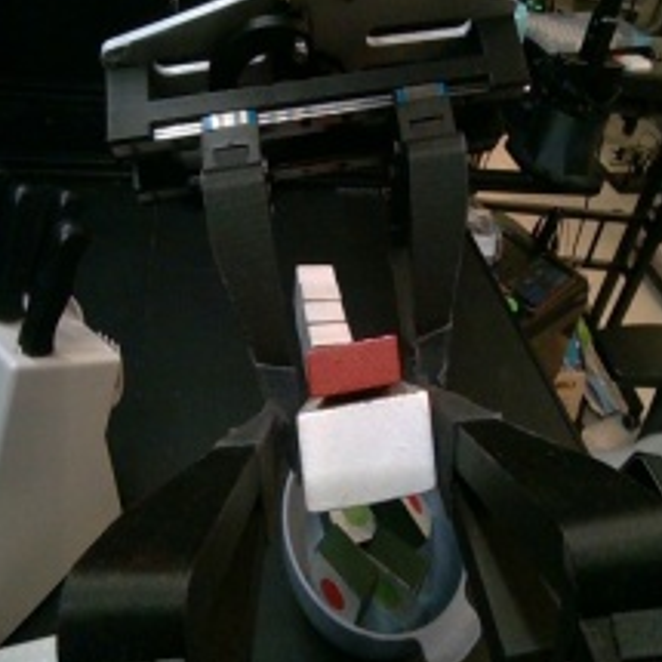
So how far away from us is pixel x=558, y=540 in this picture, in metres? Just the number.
0.074
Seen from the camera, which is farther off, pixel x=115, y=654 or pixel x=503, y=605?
pixel x=503, y=605
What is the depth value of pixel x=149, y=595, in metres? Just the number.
0.070
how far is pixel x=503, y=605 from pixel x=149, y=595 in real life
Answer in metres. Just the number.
0.076
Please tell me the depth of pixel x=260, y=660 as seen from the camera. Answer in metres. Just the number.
0.297
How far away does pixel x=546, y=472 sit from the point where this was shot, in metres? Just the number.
0.090
